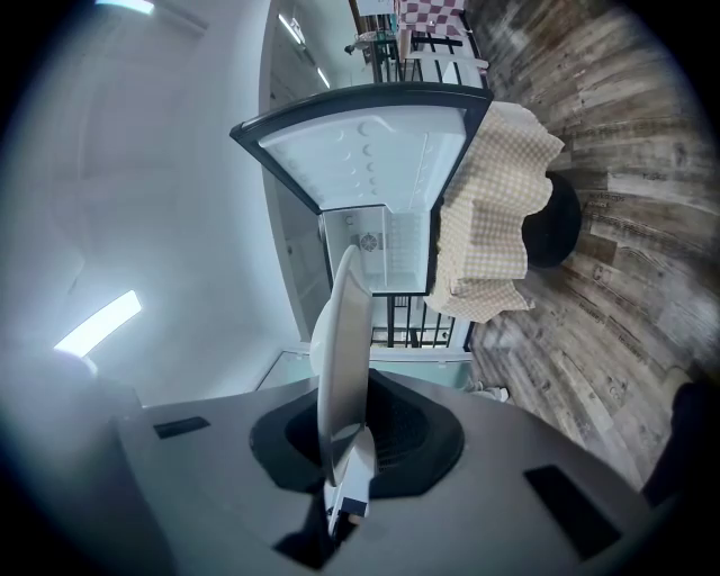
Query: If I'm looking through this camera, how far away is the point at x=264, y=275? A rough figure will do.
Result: 192 centimeters
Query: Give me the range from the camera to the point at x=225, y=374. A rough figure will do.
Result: 165 centimeters
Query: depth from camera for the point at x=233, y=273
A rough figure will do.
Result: 203 centimeters
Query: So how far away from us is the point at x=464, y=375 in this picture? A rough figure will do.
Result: 168 centimeters
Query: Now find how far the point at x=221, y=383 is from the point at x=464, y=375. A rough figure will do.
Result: 286 centimeters
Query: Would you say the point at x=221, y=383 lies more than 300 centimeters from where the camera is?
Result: no
